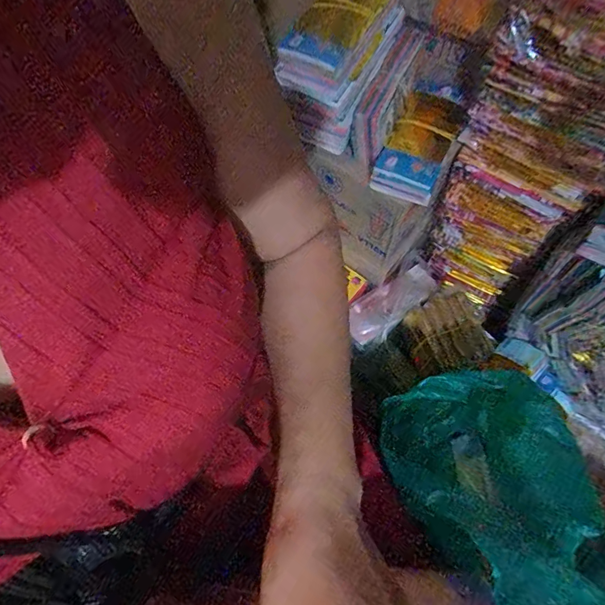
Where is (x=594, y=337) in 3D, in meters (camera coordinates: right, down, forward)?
(0.362, 0.044, 0.508)

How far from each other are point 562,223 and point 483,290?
20.4 centimetres

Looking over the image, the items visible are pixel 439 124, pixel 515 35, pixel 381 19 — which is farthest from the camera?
pixel 439 124

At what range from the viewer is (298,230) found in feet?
1.012

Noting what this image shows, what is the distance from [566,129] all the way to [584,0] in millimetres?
129

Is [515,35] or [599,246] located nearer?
[515,35]

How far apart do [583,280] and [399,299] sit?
0.711 ft

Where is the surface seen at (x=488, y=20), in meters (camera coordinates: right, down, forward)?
(0.176, -0.266, 0.387)

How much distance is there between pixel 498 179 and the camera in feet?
1.537

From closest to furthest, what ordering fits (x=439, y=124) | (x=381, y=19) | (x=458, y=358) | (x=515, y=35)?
(x=515, y=35) < (x=381, y=19) < (x=439, y=124) < (x=458, y=358)

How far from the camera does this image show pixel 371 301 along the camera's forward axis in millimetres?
593

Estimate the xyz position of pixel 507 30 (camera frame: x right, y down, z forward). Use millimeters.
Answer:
(185, -245, 369)

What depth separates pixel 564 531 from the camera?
0.983 ft

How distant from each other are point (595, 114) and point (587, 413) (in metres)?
0.445

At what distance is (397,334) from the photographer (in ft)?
1.875

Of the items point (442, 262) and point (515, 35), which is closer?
point (515, 35)

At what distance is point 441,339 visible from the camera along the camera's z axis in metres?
0.548

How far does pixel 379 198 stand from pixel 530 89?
0.563 ft

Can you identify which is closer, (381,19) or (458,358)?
(381,19)

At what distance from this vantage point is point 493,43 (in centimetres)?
39.5

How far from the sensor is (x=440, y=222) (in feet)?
1.988

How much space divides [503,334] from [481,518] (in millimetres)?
383

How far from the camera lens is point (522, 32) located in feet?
1.188
